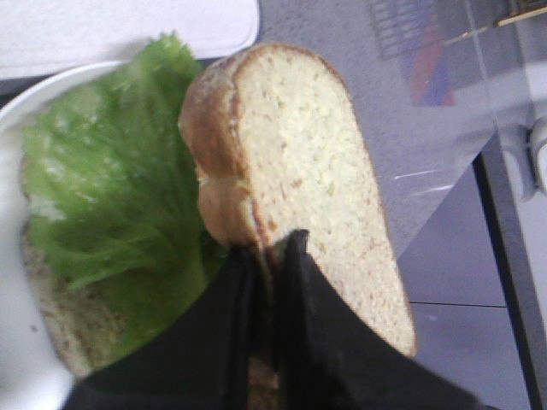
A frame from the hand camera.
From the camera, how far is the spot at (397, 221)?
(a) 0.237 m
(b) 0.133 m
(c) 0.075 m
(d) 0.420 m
(d)
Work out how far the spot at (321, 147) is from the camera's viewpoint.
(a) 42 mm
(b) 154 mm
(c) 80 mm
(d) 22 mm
(b)
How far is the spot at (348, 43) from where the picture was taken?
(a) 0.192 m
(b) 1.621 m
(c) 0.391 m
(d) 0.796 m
(c)
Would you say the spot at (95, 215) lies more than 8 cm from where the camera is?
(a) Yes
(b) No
(a)
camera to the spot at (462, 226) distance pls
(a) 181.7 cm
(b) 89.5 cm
(b)
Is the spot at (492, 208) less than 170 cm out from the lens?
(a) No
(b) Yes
(b)
